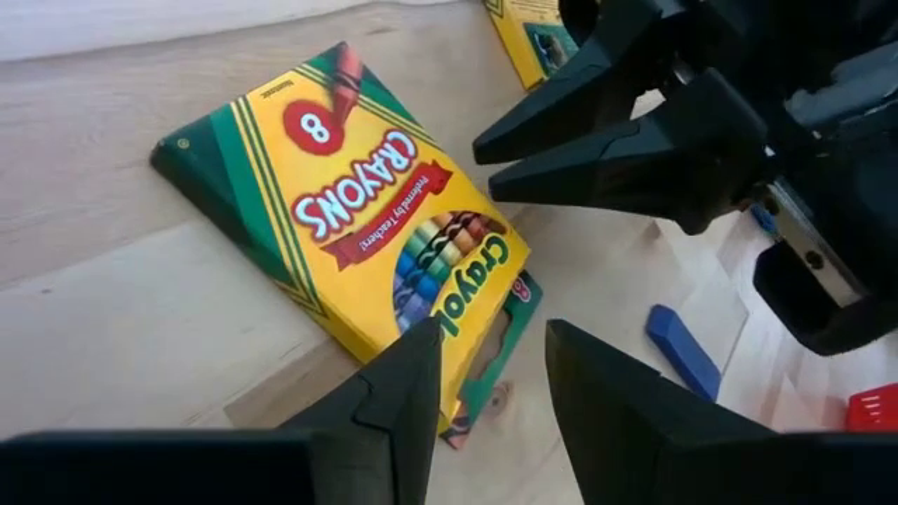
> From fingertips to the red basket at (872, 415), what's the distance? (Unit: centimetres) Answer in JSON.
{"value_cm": 33.6}
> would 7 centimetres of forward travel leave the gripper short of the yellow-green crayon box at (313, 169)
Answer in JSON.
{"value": false}
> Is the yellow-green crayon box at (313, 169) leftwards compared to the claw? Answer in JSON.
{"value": true}
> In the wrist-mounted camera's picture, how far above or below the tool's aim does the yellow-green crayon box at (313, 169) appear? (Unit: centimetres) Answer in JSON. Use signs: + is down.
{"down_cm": -3.5}
